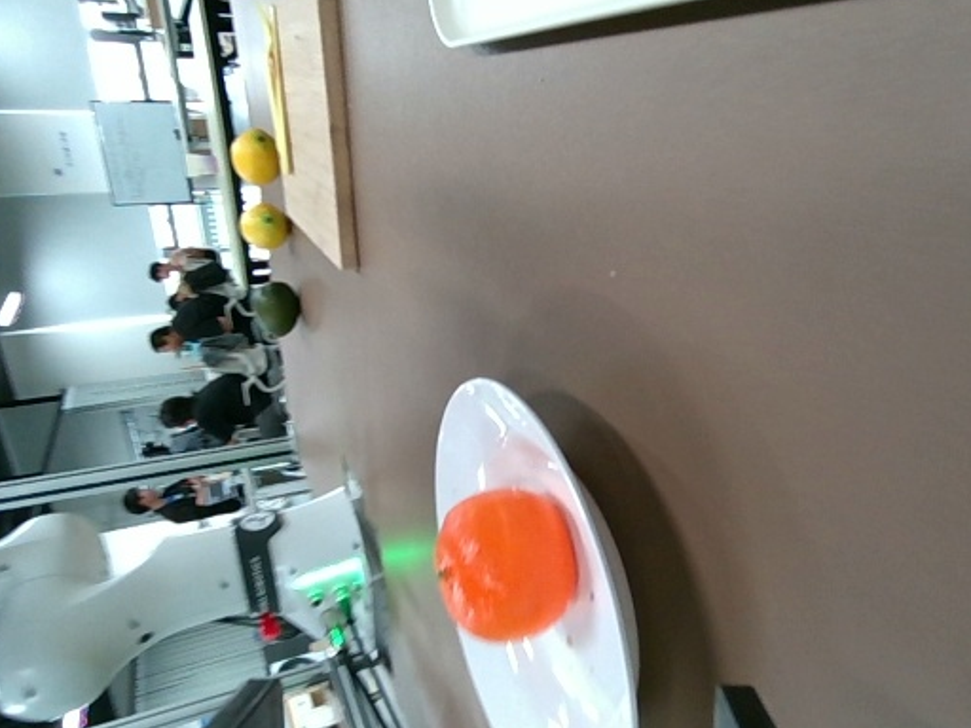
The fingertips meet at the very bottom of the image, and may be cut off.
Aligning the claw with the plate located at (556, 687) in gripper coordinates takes 1.4 cm right and 9.2 cm down.
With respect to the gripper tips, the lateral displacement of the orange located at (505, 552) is 0.9 cm left.
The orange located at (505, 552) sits 32.5 cm from the camera.
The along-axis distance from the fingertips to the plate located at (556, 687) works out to 19.7 cm.
